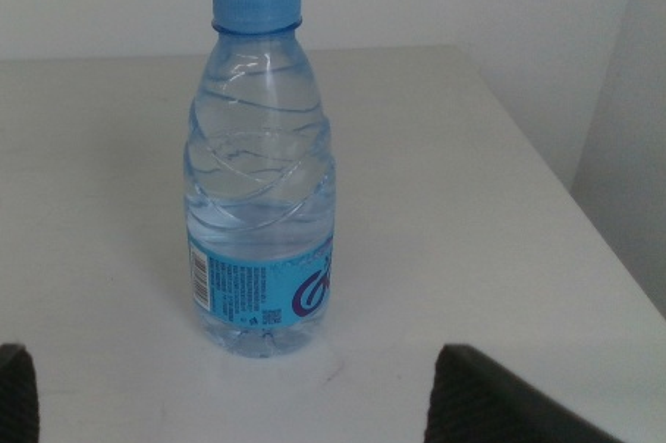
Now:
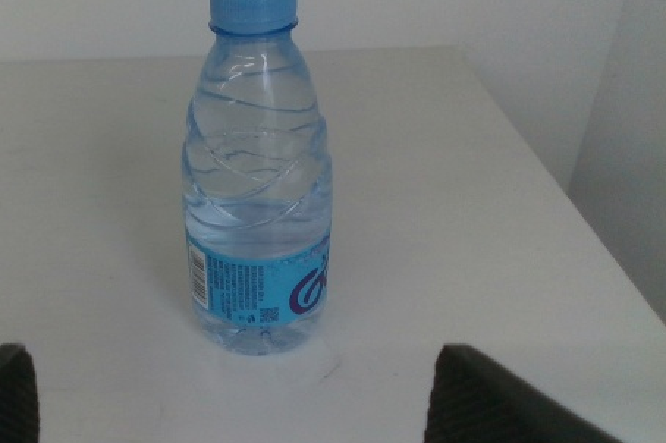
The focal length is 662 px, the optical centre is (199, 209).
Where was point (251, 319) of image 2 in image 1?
[253, 321]
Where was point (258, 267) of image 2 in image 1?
[261, 269]
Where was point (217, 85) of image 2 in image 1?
[220, 85]
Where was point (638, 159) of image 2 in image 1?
[642, 159]
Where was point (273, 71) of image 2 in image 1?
[276, 70]
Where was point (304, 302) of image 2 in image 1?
[307, 304]
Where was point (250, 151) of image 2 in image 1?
[252, 152]
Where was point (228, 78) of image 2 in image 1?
[230, 78]
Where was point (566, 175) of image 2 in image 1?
[570, 175]
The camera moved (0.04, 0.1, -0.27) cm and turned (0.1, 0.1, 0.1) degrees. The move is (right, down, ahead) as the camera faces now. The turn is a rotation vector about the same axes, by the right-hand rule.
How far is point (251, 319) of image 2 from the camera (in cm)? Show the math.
Same point in image 1: (253, 321)
Lens distortion: small
Without the rotation = (253, 321) rotated by (-0.1, -0.1, -0.1) degrees = (252, 322)
Parallax in y = 322 − 319 = 3 px, too small to triangulate
Depth by eye ≈ 28.9 cm
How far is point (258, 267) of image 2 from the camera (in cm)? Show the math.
Same point in image 1: (261, 269)
Lens distortion: small
Without the rotation = (261, 269) rotated by (-0.1, -0.1, -0.1) degrees = (260, 270)
Parallax in y = 270 − 267 = 3 px, too small to triangulate
Depth by eye ≈ 27.3 cm
